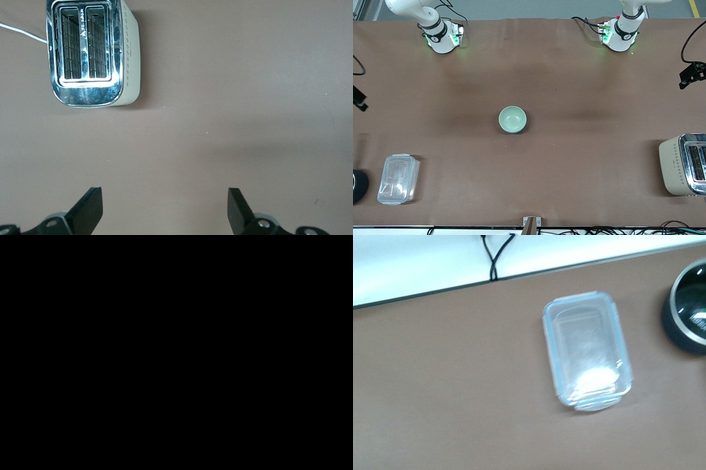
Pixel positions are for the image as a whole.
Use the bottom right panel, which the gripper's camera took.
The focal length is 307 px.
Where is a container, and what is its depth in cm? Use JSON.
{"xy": [586, 351], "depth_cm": 58.9}
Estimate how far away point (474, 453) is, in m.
0.616
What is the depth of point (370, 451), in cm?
62.0
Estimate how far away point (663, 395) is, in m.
0.619
